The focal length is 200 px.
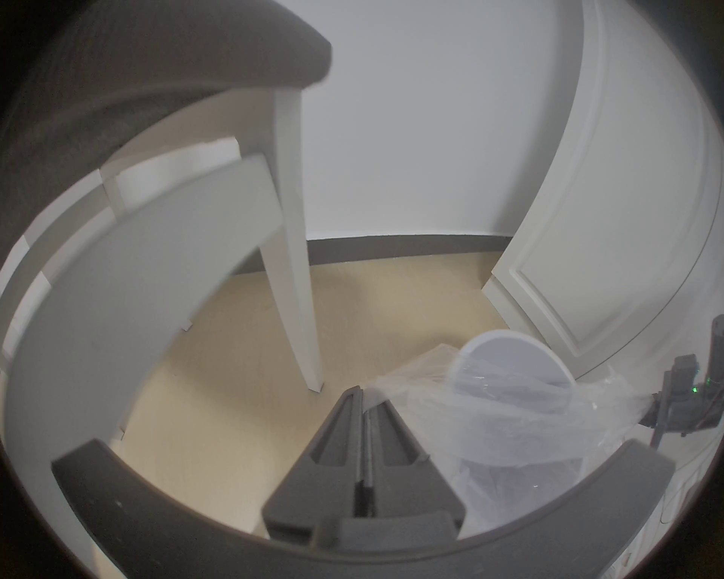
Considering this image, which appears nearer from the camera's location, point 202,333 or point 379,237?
point 202,333

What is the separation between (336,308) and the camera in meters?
0.498

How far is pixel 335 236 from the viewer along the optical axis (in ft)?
1.811

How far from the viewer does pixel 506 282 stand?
498 millimetres

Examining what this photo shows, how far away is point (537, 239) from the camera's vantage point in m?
0.383

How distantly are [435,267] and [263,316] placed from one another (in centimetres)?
57.3

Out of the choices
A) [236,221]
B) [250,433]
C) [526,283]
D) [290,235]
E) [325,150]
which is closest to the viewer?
[236,221]

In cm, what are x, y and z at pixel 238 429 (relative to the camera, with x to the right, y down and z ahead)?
(-22.8, 25.7, 27.4)

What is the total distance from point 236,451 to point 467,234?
92.7 centimetres

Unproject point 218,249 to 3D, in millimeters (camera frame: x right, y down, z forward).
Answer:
(-57, -16, 66)

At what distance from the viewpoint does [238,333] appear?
1.343ft

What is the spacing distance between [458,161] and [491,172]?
0.156 meters

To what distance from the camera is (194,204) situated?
0.162ft

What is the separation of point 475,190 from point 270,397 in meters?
0.813

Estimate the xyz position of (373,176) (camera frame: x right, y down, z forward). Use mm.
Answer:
(28, -291, 449)

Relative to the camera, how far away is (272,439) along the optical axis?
0.276m

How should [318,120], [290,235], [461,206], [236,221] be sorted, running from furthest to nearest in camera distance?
[461,206] > [318,120] > [290,235] > [236,221]

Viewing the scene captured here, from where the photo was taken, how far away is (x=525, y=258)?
42.9 cm

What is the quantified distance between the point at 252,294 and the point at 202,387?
26.7cm

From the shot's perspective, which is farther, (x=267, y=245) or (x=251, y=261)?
(x=251, y=261)

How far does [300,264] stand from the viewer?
0.456ft

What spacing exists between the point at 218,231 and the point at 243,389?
0.391 metres

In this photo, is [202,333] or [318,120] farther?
[202,333]
